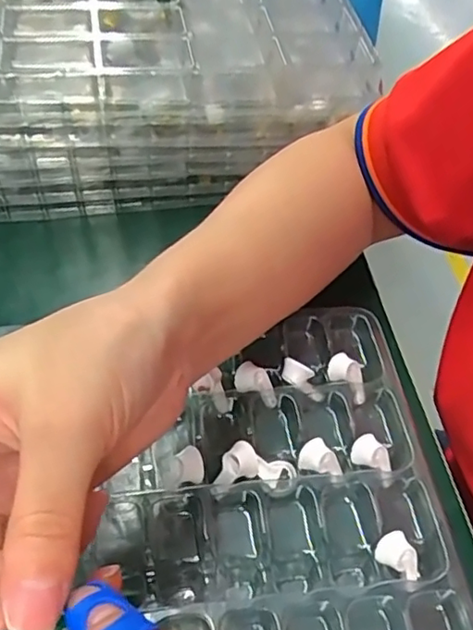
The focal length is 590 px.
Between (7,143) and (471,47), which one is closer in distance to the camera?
(471,47)

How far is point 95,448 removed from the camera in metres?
0.161

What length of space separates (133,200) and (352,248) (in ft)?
0.529

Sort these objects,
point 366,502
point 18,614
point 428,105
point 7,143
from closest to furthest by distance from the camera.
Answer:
point 18,614
point 366,502
point 428,105
point 7,143

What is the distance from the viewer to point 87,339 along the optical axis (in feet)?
0.584

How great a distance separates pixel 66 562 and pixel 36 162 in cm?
30.1

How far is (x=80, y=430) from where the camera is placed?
15.9cm

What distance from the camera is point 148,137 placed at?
389 mm

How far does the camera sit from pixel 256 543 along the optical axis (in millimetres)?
248

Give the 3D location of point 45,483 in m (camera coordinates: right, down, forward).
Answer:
(-0.050, 0.044, 0.151)

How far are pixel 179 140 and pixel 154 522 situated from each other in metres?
0.252

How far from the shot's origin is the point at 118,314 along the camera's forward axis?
7.39 inches

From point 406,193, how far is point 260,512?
0.566 ft

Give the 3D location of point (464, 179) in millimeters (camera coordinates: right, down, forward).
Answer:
(106, -63, 283)

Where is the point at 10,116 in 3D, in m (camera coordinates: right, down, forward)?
(-0.136, -0.119, 0.365)

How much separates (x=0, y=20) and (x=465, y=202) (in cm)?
32.5

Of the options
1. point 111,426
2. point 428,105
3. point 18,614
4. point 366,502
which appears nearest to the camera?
point 18,614

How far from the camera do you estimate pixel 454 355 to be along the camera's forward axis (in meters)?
0.301

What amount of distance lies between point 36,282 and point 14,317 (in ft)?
0.091

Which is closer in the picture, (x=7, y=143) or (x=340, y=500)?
(x=340, y=500)

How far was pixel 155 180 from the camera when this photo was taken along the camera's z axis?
16.17 inches

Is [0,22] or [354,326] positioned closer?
[354,326]

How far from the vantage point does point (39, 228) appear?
0.415m
